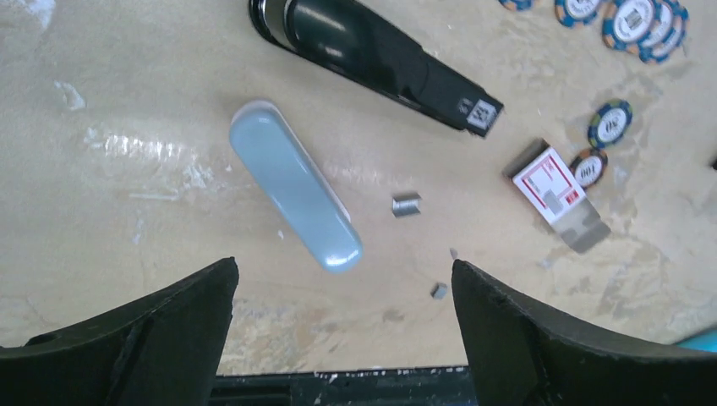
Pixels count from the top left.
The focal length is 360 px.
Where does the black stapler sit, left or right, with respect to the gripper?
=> Relative to the gripper, the black stapler is on the right.
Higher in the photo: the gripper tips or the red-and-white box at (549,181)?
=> The red-and-white box at (549,181) is higher in the photo.
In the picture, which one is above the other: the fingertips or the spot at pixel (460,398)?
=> In the picture, the fingertips are above the spot at pixel (460,398).
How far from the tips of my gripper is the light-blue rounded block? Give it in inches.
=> The distance separating the light-blue rounded block from the fingertips is 2.5 in.
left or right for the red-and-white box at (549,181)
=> Relative to my fingers, the red-and-white box is on my right.
